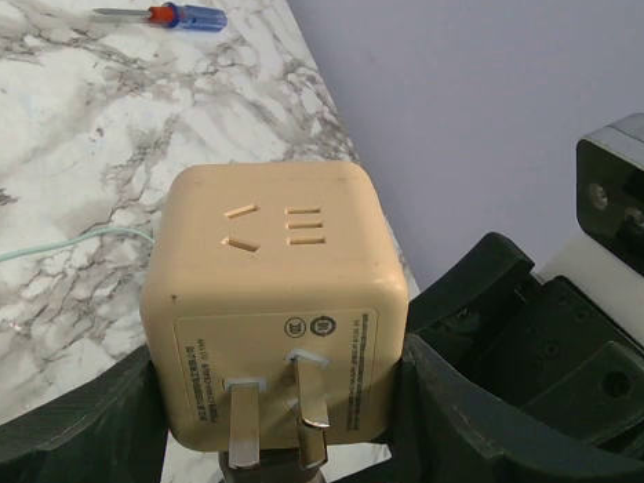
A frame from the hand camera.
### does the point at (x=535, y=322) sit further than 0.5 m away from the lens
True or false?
False.

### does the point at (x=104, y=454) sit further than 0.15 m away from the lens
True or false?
False.

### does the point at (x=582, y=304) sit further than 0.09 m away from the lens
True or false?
True.

